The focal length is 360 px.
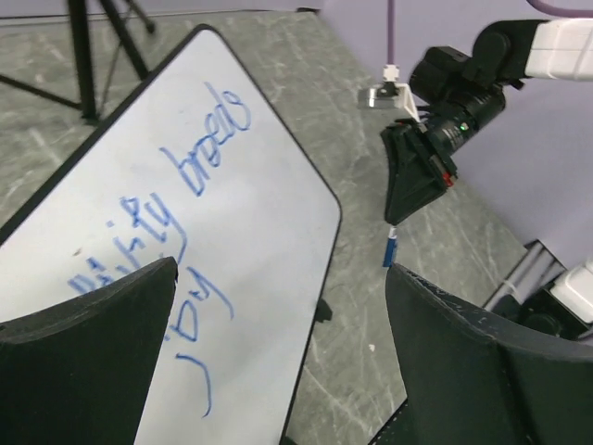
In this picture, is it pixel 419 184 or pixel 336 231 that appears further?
pixel 336 231

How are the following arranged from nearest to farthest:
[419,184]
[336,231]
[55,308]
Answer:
[55,308], [419,184], [336,231]

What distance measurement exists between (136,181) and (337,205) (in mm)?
304

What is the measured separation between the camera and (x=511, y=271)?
2.123 ft

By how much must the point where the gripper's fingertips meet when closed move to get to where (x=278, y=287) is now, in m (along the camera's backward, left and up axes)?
(-0.224, 0.011, -0.047)

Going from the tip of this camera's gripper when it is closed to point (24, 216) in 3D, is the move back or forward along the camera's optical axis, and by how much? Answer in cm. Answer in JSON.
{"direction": "forward", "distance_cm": 6.3}

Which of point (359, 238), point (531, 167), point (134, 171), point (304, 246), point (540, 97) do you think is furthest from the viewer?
point (531, 167)

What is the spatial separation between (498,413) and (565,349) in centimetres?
1.7

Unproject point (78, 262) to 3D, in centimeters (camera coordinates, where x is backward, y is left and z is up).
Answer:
(-23.3, 14.0, -2.5)

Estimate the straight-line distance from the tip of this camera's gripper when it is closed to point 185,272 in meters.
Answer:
0.17

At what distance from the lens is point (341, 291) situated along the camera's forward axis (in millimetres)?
492

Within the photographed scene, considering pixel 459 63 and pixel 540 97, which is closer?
pixel 459 63

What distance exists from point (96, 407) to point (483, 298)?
24.24 inches

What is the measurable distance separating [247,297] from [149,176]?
138 millimetres

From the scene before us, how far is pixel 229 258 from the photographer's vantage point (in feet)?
1.07

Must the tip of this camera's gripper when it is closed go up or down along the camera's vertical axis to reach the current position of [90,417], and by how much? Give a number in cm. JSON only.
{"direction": "down", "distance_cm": 2.9}

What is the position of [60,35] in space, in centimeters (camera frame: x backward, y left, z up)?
(-53.1, 34.7, 28.0)

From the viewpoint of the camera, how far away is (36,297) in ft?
0.70

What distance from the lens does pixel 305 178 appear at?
45.2 centimetres

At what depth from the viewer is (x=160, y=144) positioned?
28.8 cm

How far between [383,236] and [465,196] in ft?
0.82

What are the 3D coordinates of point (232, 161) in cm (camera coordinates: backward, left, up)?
(-34.5, 6.0, 6.0)

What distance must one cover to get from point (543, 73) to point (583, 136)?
1.059 feet

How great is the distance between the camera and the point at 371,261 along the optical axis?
53.7 cm

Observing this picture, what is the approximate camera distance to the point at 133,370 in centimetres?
10.9

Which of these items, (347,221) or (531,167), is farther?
(531,167)

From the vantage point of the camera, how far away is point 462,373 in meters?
0.08
